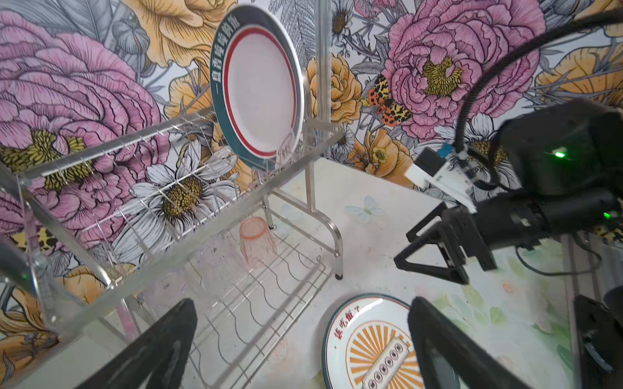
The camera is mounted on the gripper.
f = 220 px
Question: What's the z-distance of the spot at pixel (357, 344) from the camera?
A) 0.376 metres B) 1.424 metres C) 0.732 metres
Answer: A

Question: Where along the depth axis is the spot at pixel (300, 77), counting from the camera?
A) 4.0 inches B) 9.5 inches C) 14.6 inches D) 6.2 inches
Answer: B

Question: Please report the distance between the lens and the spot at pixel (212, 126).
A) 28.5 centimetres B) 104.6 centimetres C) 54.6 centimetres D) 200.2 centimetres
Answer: C

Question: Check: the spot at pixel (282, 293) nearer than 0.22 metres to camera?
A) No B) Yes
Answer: A

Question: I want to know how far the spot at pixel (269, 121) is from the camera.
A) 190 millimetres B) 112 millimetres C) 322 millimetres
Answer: C

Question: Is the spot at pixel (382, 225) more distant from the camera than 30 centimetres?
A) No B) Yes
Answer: B

